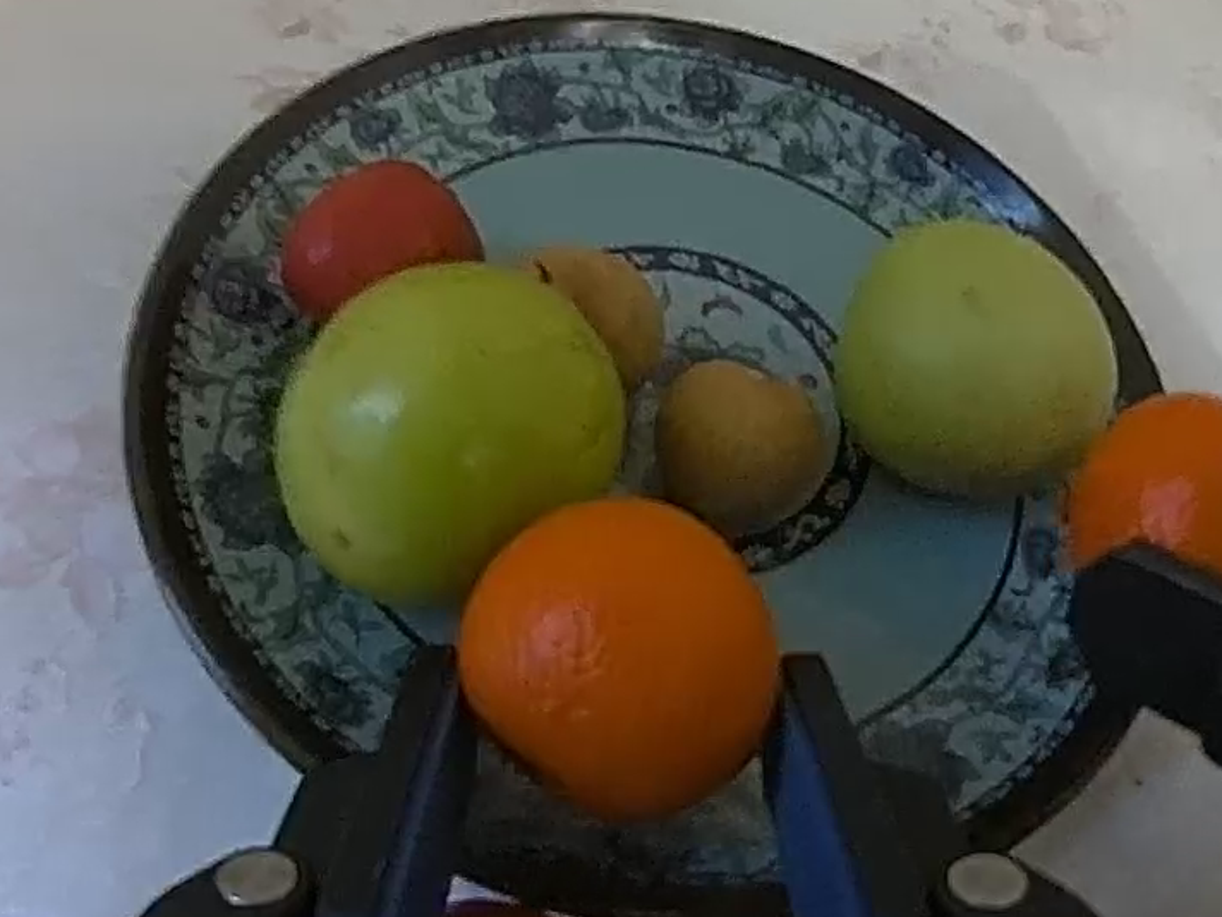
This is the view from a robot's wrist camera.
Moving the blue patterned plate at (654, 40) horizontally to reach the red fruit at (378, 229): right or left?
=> left
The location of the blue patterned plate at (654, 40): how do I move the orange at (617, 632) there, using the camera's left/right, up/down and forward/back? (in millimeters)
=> 8 right, then 100 up, then 110 forward
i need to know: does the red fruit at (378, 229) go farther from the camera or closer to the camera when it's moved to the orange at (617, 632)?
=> closer
